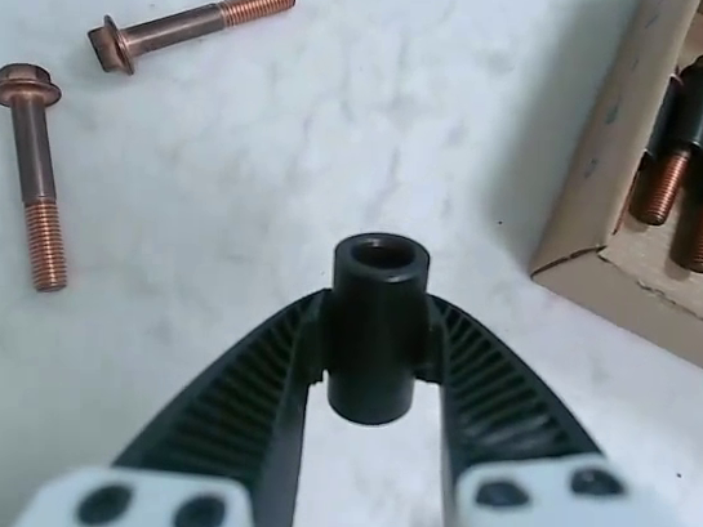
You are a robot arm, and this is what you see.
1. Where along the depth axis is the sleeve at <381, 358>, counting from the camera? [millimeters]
Depth: 121 mm.
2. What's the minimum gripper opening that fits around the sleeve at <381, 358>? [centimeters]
It measures about 2.3 cm.
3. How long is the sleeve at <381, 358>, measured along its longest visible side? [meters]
0.042 m or so.
